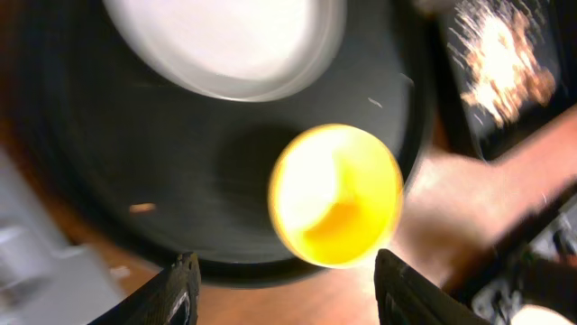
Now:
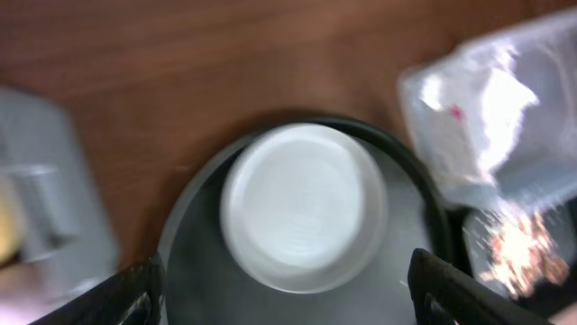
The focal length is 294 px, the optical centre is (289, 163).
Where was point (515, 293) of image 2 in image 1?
[500, 120]
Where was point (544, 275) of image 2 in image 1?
[530, 94]
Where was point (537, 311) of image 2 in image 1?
[525, 129]
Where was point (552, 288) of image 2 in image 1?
[538, 108]
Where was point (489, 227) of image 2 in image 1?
[466, 40]
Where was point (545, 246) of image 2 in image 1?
[528, 63]
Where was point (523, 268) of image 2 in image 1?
[507, 90]
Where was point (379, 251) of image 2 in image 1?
[339, 64]
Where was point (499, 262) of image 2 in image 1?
[478, 80]
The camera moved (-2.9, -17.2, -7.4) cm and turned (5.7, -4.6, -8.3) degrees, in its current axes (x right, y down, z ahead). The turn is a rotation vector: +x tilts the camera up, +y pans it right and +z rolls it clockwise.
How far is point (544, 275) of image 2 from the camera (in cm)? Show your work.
In image 1: (530, 94)
Lens distortion: small
Without the rotation = (530, 94) rotated by (-5.7, 4.6, 8.3) degrees = (575, 159)
Parallax in y = 159 − 275 = -116 px
Pixels from centre = 159 − 163 = -4 px
Depth = (focal length × move down − pixels from centre × move ahead) ÷ parallax = (294 × (-17.2) − (-4) × (-7.4)) ÷ (-116) = (-5056.8 − 29.6) ÷ (-116) = -5086.4 ÷ (-116) = 43.8 cm
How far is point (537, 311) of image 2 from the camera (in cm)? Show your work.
In image 1: (525, 129)
Lens distortion: small
Without the rotation = (525, 129) rotated by (-5.7, 4.6, 8.3) degrees = (567, 196)
Parallax in y = 196 − 311 = -115 px
Pixels from centre = 196 − 163 = 33 px
Depth = (focal length × move down − pixels from centre × move ahead) ÷ parallax = (294 × (-17.2) − 33 × (-7.4)) ÷ (-115) = (-5056.8 − (-244.2)) ÷ (-115) = -4812.6 ÷ (-115) = 41.8 cm
